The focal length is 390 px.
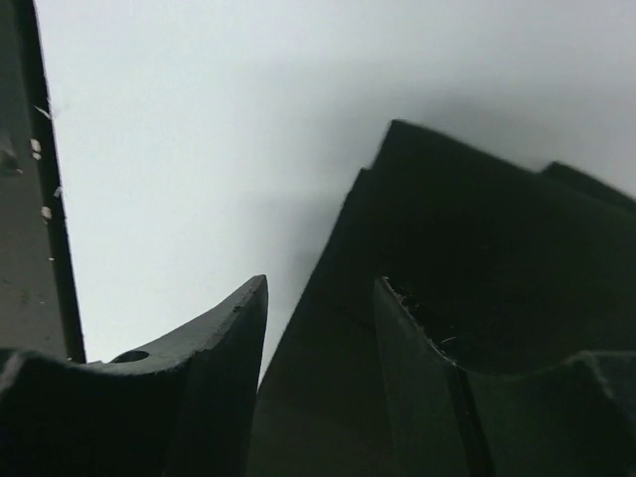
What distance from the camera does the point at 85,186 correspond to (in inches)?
7.31

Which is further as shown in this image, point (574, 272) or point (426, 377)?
point (574, 272)

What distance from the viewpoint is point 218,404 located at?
82 millimetres

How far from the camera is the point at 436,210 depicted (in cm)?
16.5

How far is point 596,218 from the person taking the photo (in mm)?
158

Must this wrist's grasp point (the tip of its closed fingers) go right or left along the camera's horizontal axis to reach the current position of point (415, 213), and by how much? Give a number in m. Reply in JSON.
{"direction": "right", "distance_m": 0.042}

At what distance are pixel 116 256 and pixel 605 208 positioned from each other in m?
0.223

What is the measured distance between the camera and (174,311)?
19.5cm

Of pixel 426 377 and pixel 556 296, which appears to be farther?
pixel 556 296

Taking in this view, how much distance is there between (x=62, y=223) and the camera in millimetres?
189

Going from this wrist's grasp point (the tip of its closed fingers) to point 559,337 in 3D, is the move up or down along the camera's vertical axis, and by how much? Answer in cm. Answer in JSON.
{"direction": "down", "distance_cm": 2.7}

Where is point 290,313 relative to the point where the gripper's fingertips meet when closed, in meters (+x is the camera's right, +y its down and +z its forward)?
(-0.014, 0.021, 0.042)

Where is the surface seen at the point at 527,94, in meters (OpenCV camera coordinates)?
(0.090, -0.062, 0.167)

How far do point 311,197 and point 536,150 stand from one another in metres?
0.103

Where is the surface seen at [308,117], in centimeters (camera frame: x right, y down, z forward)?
(-0.6, -5.4, 17.4)

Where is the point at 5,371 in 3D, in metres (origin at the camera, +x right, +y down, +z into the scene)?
(-0.027, 0.012, 0.033)

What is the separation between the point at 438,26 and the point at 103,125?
6.21 inches

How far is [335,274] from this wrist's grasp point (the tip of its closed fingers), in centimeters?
3.1

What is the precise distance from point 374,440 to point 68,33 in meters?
0.239

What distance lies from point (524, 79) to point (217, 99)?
0.136 metres

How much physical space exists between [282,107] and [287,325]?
0.337 ft

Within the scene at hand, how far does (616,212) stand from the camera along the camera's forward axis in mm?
158

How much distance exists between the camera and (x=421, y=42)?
0.542 ft

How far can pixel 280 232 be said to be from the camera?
7.27 inches

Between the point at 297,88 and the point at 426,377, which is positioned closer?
the point at 426,377
